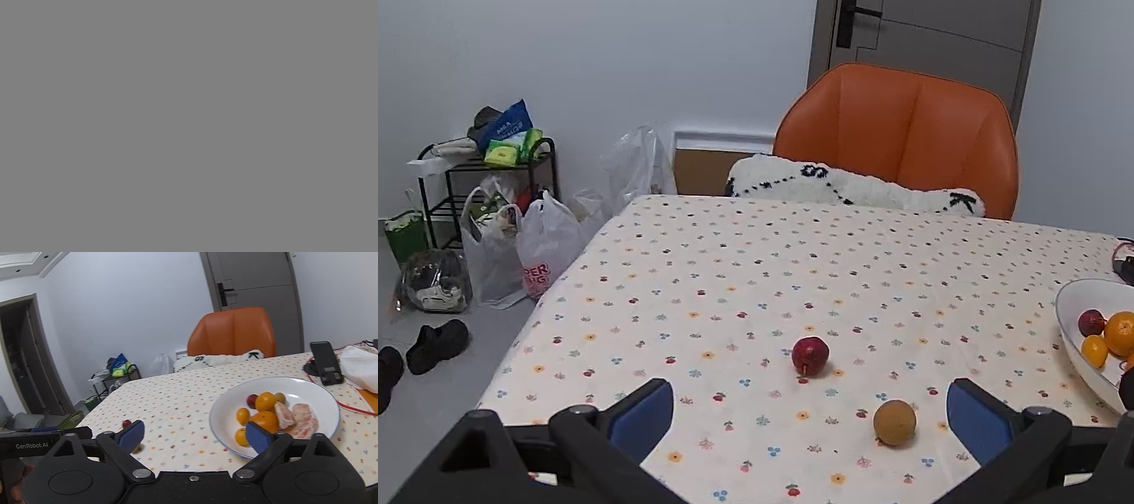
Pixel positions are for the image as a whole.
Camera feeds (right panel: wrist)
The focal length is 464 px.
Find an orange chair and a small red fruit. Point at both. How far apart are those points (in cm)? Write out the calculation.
Orange chair: at (897, 133), depth ≈ 87.7 cm
Small red fruit: at (810, 354), depth ≈ 29.2 cm
Offset in the image plane ≈ 37.1 cm
Depth offset = 87.7 − 29.2 = 58.5 cm
Total distance = √(offset in the image plane² + depth offset²) = √(37.1² + 58.5²) = 69.3 cm
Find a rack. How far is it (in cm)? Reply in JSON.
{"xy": [476, 166], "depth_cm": 140.3}
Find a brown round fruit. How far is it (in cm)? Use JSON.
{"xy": [894, 421], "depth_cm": 24.6}
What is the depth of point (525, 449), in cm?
8.0
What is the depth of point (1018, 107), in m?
1.684
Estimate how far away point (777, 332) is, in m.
0.335
